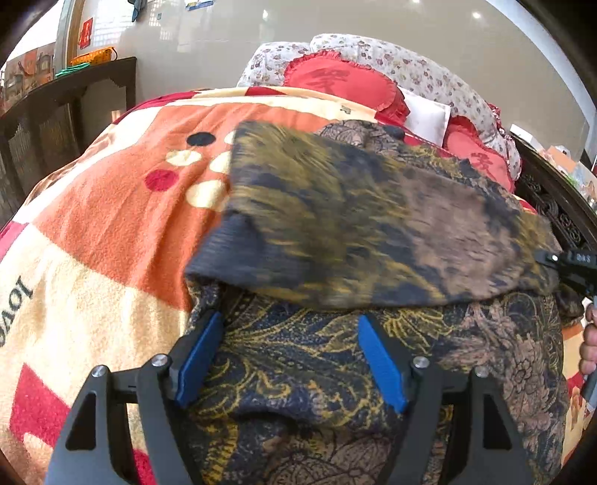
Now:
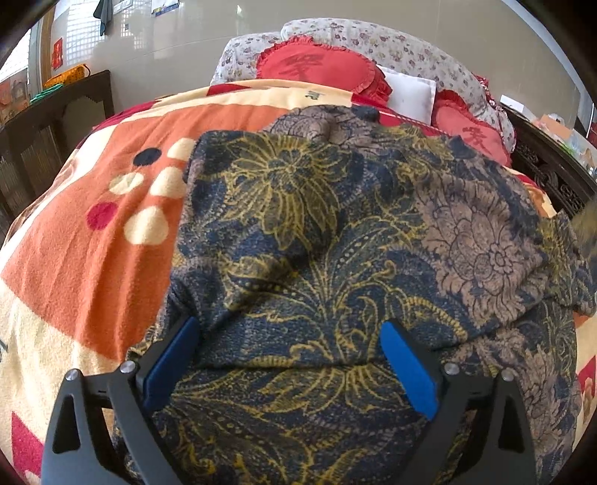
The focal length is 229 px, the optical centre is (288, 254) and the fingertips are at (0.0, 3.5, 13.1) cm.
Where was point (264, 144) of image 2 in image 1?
[307, 144]
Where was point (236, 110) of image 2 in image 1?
[283, 113]
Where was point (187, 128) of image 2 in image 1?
[240, 121]
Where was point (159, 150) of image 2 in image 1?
[213, 135]
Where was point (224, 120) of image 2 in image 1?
[274, 120]
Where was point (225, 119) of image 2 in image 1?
[274, 119]
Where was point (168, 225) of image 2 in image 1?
[230, 198]
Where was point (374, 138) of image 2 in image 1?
[399, 152]
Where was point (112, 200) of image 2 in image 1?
[171, 169]
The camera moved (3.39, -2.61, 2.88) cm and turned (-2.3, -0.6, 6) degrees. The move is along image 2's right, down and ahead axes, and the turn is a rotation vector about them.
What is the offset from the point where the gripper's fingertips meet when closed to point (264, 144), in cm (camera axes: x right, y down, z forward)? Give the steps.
Same point in image 1: (307, 144)
Lens distortion: too large to triangulate
Depth by eye ≈ 14.1 cm
Right of the camera ≈ -1.6 cm
Down from the camera ≈ -7.4 cm
Offset = (right, down, depth) - fingertips = (-1.6, -7.4, 14.1) - (0.0, 3.5, 13.1) = (-1.6, -10.9, 1.0) cm
Between the fingers? no
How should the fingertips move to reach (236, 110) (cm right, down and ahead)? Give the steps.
Same point in image 1: (283, 113)
Lens distortion: too large to triangulate
Depth by eye ≈ 20.7 cm
Right of the camera ≈ -5.6 cm
Down from the camera ≈ -15.5 cm
Offset = (right, down, depth) - fingertips = (-5.6, -15.5, 20.7) - (0.0, 3.5, 13.1) = (-5.6, -19.0, 7.6) cm
Between the fingers? no
